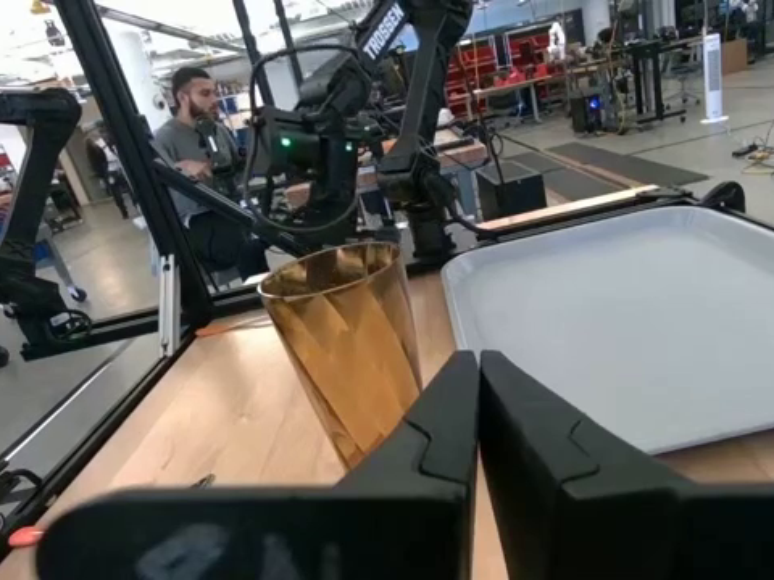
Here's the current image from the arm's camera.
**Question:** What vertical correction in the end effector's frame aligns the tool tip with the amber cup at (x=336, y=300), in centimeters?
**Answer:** Down 4.8 centimeters

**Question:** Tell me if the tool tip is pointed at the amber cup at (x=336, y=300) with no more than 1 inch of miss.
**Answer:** No

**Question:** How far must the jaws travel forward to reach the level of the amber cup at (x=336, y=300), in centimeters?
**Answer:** 16.7 centimeters

